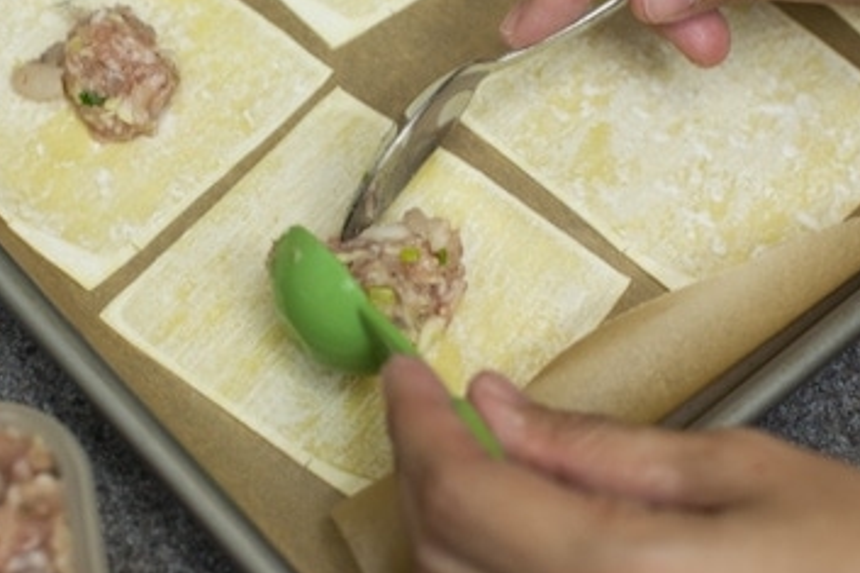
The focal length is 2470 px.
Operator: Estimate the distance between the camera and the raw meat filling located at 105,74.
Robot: about 572 millimetres
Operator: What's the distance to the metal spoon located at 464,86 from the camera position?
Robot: about 574 millimetres
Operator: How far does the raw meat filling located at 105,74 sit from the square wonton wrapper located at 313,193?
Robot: about 55 millimetres
